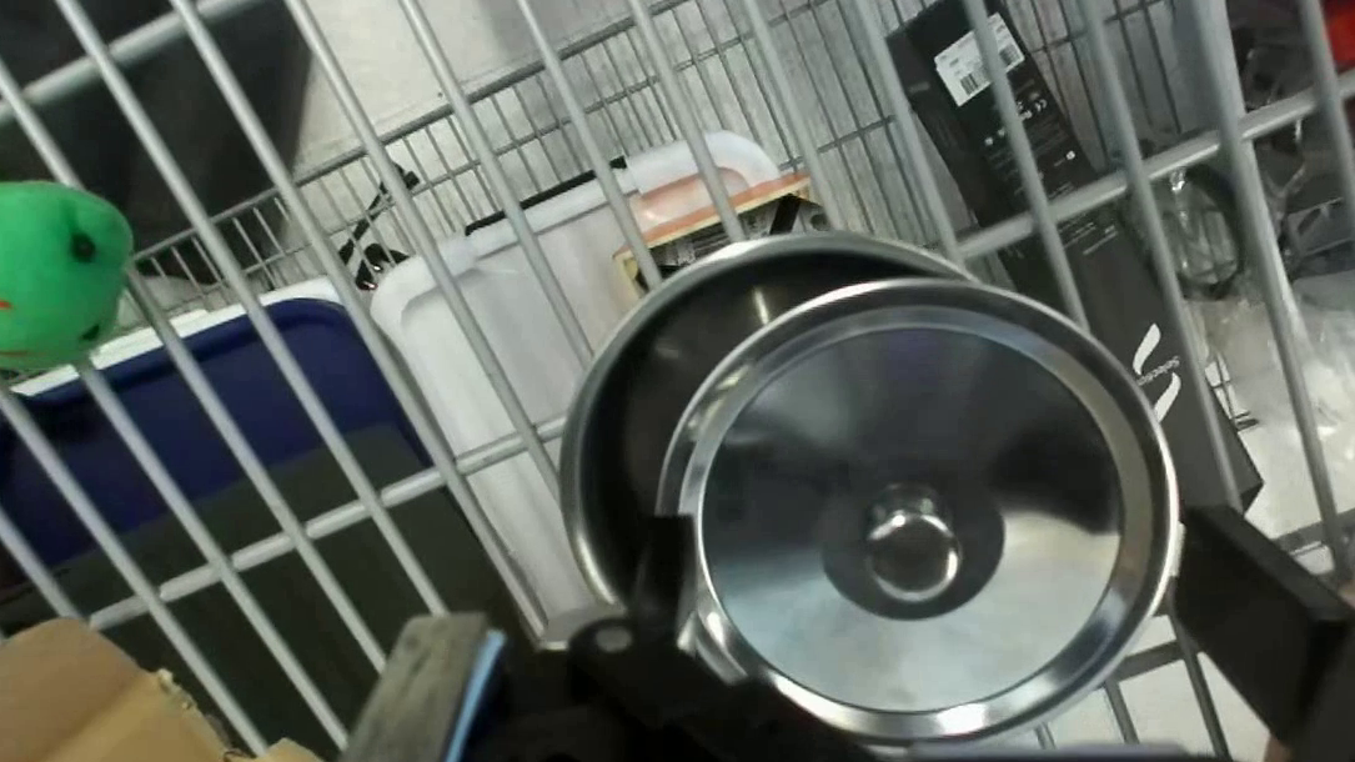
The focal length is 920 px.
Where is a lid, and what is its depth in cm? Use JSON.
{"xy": [903, 437], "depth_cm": 16.1}
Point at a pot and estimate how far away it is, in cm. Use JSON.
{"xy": [621, 424], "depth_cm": 18.9}
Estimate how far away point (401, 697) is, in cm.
10.3
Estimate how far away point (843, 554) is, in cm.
16.5
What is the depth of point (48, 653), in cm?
21.6
